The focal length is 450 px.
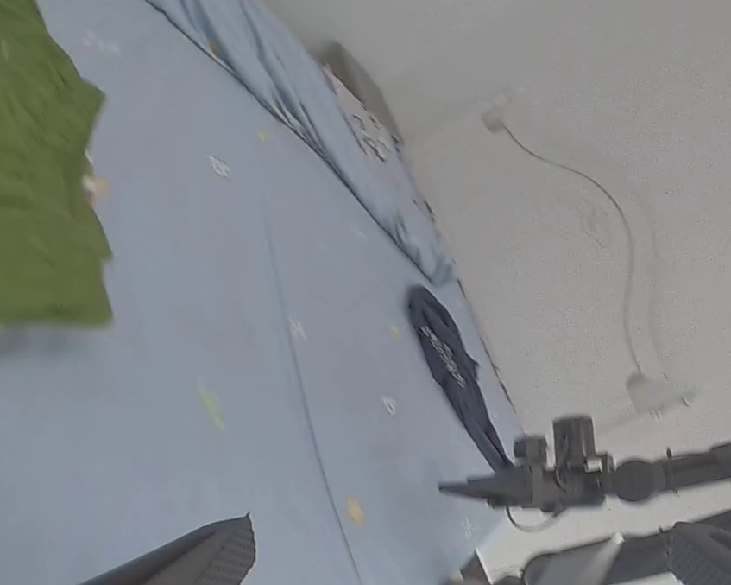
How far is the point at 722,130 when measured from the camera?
129.2cm

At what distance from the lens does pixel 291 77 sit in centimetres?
87.1

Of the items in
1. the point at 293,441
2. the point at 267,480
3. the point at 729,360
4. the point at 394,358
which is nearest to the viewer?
the point at 267,480

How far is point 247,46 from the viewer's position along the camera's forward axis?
78.4 centimetres

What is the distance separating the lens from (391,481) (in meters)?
0.602

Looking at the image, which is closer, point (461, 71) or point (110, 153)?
point (110, 153)

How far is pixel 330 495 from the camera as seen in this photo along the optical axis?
0.483 m

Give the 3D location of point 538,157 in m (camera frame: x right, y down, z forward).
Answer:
(0.668, -0.539, 1.637)

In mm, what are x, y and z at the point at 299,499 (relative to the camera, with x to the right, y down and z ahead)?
(-73, 212, 441)

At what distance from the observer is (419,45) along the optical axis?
6.678ft

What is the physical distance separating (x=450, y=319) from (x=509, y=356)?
22.10 inches

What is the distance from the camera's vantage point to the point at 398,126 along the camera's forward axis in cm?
203.9

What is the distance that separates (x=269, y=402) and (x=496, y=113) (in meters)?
1.694

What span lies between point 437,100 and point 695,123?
1.129 meters

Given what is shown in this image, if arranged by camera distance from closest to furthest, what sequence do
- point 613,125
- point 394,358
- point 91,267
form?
point 91,267
point 394,358
point 613,125

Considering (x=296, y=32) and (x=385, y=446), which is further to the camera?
(x=296, y=32)

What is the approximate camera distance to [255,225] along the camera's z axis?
635 millimetres

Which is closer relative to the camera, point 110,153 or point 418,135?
point 110,153

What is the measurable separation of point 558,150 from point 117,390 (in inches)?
66.97

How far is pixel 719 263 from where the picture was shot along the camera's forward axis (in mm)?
1218

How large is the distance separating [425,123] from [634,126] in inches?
35.82

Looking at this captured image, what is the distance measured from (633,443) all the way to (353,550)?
1203mm

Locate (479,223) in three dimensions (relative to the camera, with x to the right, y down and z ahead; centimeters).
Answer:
(43.8, -27.3, 169.6)
